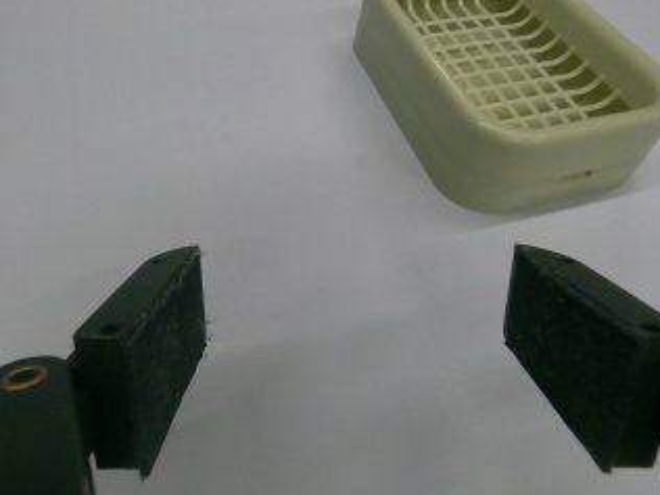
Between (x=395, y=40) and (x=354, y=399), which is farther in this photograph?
(x=395, y=40)

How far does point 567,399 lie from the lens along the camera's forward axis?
3.25 inches

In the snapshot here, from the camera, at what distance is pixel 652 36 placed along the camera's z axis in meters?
0.246

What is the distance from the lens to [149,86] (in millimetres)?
186

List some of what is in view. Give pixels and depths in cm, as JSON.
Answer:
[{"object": "soap dish", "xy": [537, 97], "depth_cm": 17.9}]

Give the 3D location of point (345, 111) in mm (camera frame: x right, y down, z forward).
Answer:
(6, -56, 188)

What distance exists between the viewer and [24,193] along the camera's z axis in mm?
148

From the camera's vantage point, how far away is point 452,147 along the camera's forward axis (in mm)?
155

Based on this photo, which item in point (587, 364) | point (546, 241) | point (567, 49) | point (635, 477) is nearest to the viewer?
point (587, 364)

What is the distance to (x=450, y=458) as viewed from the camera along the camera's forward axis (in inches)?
4.51

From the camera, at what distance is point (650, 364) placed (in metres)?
0.067

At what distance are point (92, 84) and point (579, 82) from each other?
0.657ft

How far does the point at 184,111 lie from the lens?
17.9 centimetres

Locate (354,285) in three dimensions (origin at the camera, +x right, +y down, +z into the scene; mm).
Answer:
(7, 12, 141)

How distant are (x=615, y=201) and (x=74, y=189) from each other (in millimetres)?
195

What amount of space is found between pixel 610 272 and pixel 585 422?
93mm

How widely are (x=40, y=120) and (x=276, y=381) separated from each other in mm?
138

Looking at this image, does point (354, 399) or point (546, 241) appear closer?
point (354, 399)
